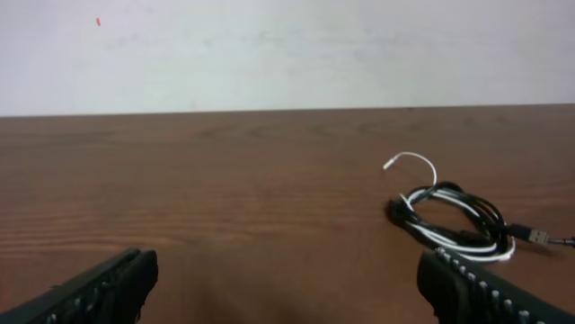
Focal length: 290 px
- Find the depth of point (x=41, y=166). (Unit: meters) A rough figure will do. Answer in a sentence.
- Point (x=41, y=166) appears at a camera distance of 0.41 m.
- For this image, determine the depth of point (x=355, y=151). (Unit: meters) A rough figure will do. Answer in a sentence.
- Point (x=355, y=151) is at a depth of 0.49 m.
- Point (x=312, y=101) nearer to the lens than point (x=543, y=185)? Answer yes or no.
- No.
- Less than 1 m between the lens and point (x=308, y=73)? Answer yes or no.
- Yes.
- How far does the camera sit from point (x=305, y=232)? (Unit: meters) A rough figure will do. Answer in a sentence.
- Looking through the camera, point (x=305, y=232) is about 0.33 m away.
